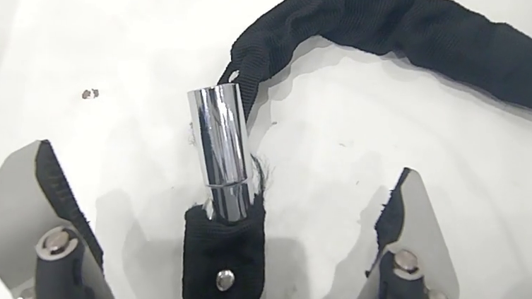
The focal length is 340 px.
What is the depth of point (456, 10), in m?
0.141
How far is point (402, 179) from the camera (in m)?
0.110
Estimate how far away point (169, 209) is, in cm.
14.7
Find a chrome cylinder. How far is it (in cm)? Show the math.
Position in the image: (220, 126)
Opposite edges: (213, 86), (234, 222)
Size in the image = sqrt((234 - 213)^2 + (222 - 86)^2) = 138 px
Real size: about 4.7 cm
Depth = focal length * real size / size in the image = 340 * 4.7 / 138 = 11.6 cm
